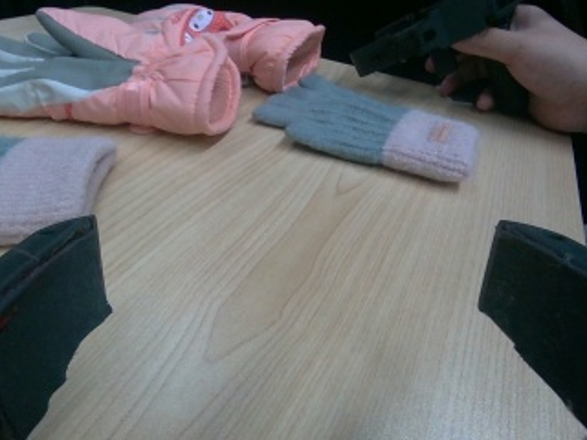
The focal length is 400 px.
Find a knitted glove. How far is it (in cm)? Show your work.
Location: (369, 132)
Edge pixels: (271, 97), (473, 163)
Apparent size = sqrt((473 - 271)^2 + (163 - 97)^2) = 213 px
Real size ≈ 15.3 cm
Distance from the camera = focal length * real size / apparent size = 400 * 15.3 / 213 = 28.7 cm
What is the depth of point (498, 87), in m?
0.335
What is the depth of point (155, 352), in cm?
13.9
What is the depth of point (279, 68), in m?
0.309
